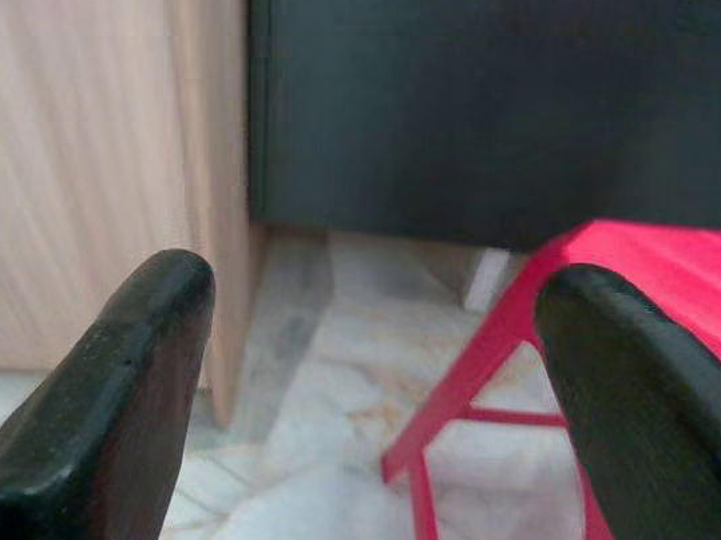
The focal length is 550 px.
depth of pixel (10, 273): 49.4 cm
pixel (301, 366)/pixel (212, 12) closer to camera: pixel (212, 12)
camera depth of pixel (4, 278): 49.8 cm
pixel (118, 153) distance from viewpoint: 40.0 cm
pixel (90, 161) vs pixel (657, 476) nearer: pixel (657, 476)
